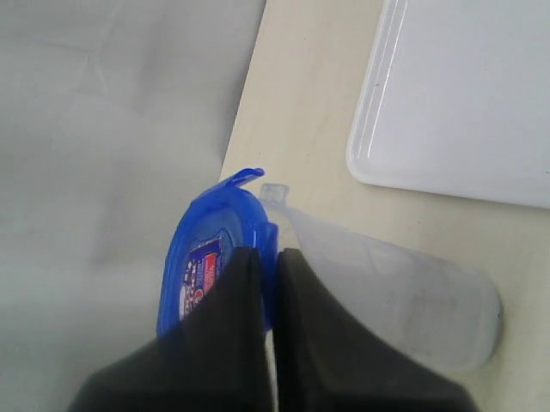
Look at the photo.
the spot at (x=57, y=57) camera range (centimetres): 43.6
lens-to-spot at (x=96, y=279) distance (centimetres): 48.2
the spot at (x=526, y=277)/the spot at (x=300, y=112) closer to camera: spot at (x=526, y=277)
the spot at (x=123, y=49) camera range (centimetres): 47.0
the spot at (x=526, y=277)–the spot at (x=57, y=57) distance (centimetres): 45.1
